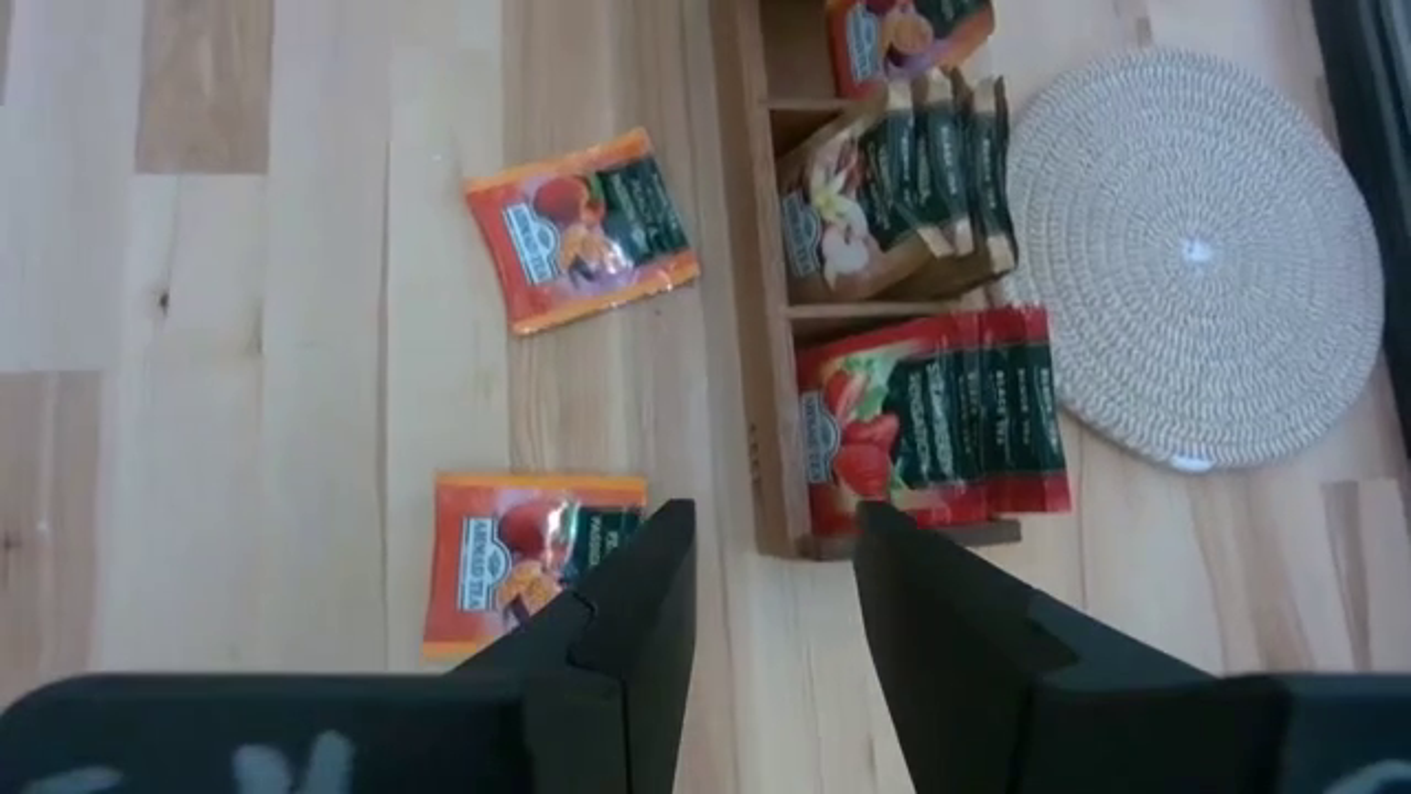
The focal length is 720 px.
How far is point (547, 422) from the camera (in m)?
0.270
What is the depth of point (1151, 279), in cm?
31.1
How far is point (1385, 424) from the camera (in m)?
0.327
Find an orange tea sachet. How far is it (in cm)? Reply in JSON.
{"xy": [576, 212], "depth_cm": 27.9}
